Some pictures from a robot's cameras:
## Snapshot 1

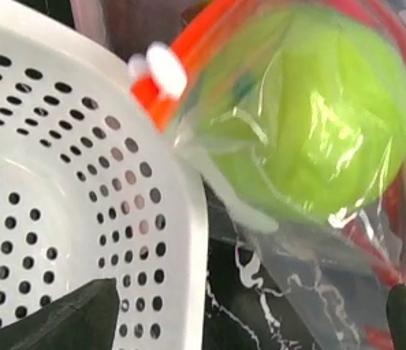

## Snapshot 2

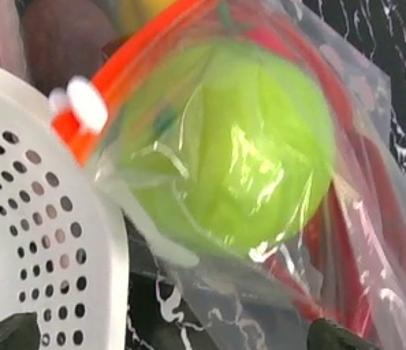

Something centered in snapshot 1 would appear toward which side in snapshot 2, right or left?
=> Left.
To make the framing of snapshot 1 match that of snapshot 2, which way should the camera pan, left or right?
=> Right.
